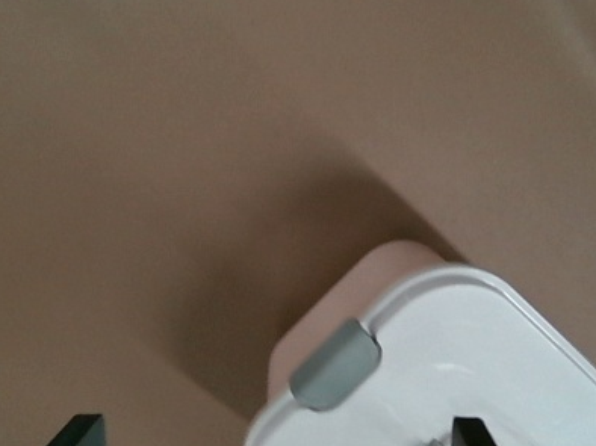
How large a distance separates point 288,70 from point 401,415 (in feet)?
0.92

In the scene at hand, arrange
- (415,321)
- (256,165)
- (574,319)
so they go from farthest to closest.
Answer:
(574,319), (256,165), (415,321)

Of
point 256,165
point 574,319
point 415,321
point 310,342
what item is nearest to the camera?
point 415,321

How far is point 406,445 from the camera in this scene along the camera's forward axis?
0.41 meters

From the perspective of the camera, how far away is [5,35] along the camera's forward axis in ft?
1.48

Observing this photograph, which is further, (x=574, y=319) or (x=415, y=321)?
(x=574, y=319)

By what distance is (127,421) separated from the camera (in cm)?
55.9

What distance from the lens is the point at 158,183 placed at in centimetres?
49.5

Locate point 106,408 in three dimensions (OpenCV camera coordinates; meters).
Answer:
(-0.180, 0.175, 0.553)

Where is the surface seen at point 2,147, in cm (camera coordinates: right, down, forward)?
(-23.6, -6.0, 47.4)

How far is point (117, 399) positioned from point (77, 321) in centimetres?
8.7

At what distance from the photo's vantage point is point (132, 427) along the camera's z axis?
0.56m

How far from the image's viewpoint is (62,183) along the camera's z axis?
48.7 centimetres

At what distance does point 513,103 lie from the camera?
1.654 feet

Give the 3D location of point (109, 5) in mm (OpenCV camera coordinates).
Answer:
(-143, -166, 450)

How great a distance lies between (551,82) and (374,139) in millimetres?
163

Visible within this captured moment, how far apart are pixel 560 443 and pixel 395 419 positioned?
133mm

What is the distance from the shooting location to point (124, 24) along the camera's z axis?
1.495 feet

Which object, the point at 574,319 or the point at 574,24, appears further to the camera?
the point at 574,319

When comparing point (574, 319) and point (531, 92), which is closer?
point (531, 92)

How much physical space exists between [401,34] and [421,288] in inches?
8.68

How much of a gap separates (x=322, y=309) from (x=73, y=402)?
25.3cm

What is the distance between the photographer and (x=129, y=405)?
555mm
